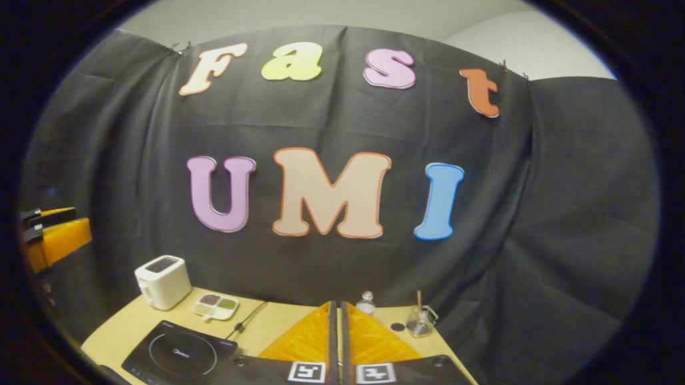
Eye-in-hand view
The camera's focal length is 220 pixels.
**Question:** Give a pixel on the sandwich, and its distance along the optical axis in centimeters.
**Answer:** Not visible

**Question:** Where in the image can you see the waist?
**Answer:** No waist in view

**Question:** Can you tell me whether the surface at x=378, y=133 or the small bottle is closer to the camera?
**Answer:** The small bottle

